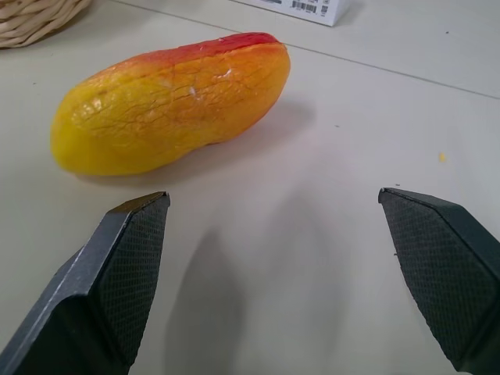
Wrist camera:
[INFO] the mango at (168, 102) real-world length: 0.110 m
